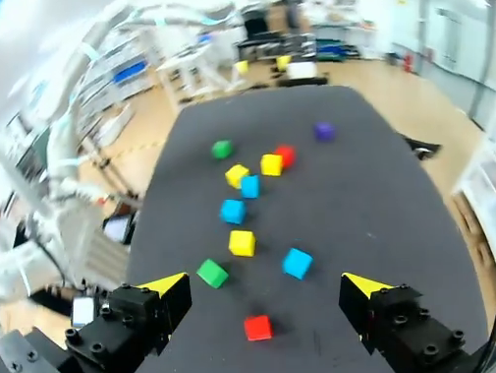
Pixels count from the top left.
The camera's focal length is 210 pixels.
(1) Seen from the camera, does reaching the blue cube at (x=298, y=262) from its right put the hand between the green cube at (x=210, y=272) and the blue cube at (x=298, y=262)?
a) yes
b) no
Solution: b)
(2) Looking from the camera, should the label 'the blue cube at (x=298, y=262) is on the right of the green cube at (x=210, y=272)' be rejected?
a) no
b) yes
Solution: a)
